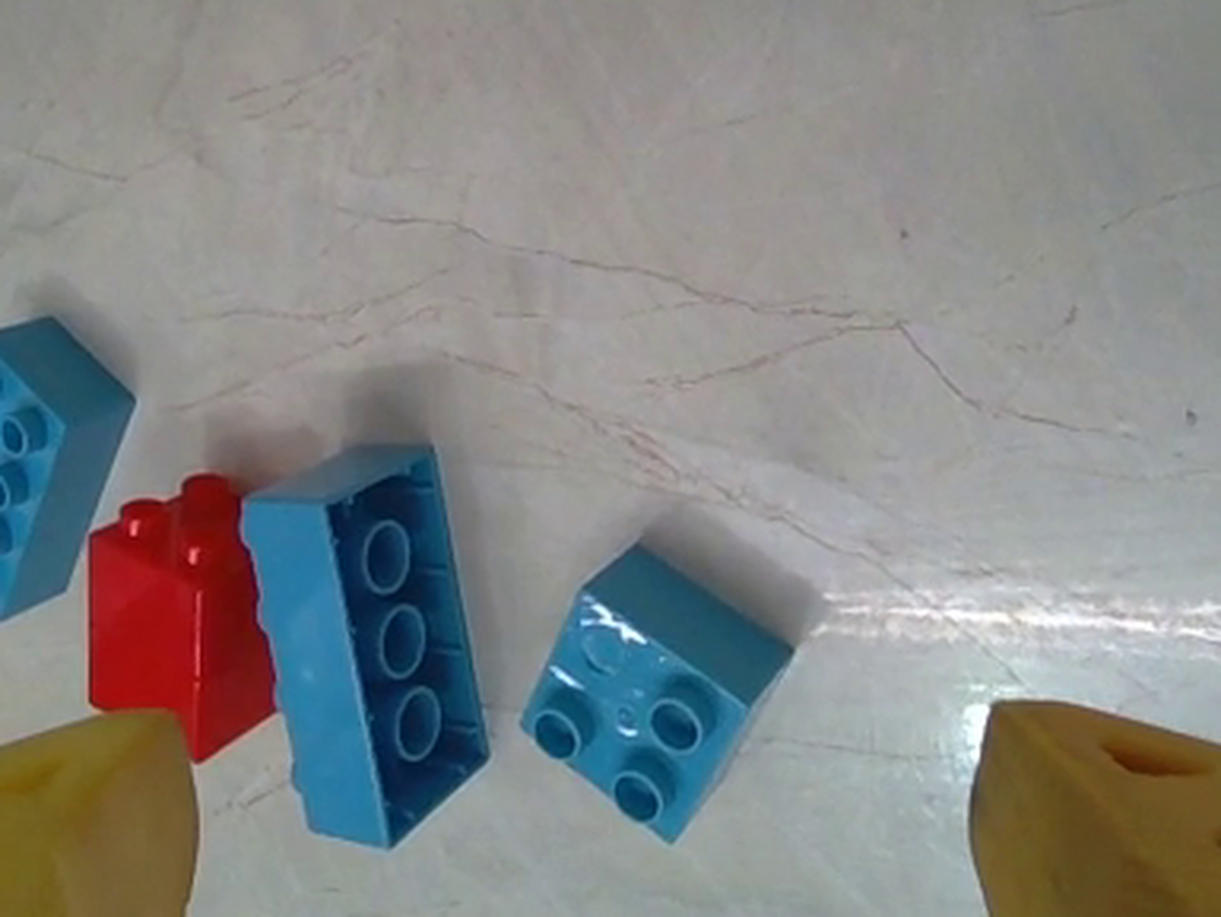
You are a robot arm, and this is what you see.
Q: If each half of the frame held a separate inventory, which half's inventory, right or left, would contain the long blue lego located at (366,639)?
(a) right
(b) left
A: (b) left
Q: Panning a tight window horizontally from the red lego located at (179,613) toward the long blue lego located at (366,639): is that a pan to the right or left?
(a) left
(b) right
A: (b) right
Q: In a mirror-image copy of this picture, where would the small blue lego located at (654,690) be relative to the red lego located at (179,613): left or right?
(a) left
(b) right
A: (a) left
